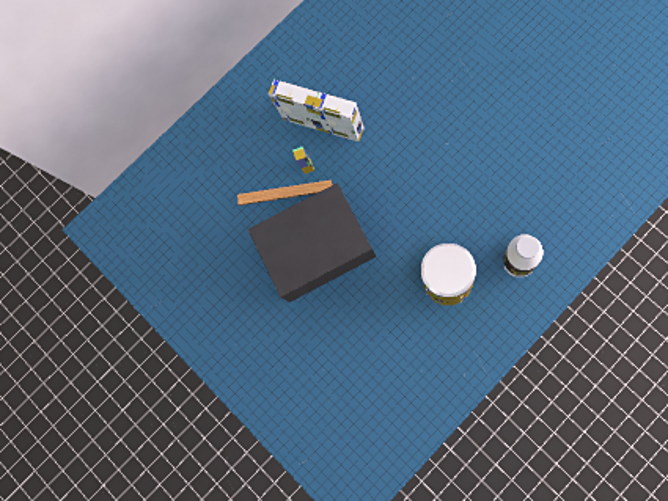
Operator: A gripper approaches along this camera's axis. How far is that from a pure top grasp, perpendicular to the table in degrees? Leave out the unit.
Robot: 15
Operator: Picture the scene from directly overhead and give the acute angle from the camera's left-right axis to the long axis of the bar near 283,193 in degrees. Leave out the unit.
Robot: 7
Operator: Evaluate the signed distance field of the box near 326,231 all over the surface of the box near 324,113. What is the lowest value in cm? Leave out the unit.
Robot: 8.9
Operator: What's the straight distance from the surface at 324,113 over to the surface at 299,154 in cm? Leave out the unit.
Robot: 7.2
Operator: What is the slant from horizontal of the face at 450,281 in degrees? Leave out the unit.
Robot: 0
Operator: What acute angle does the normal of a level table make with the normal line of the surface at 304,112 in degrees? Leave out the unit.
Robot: 89
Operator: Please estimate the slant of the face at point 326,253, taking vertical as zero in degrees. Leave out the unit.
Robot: 90
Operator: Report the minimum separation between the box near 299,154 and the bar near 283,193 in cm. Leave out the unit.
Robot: 1.8
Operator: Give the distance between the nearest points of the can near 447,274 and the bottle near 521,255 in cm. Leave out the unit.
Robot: 5.0
